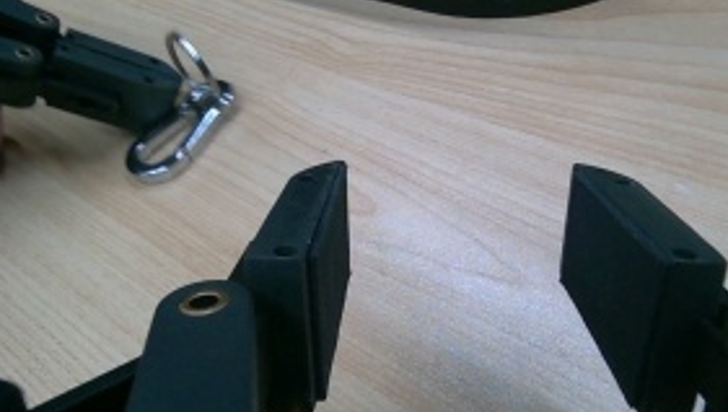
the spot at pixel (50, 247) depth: 7 inches
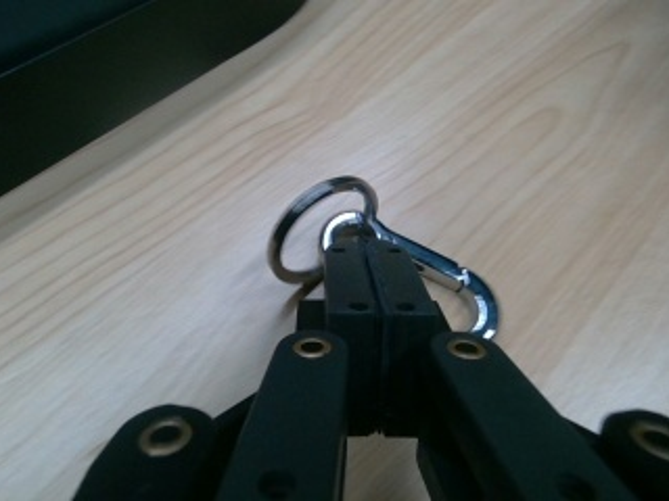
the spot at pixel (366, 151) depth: 5 inches
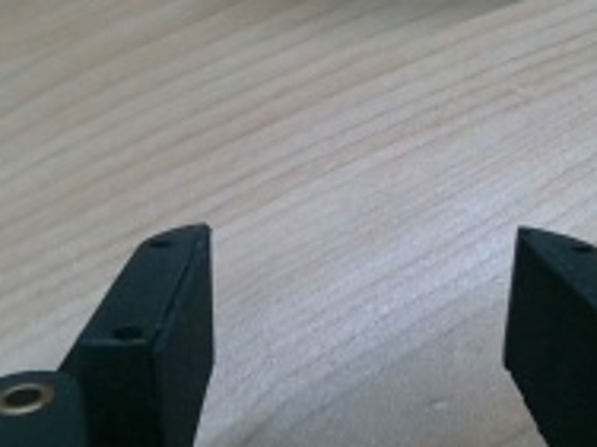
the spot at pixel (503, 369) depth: 5 inches
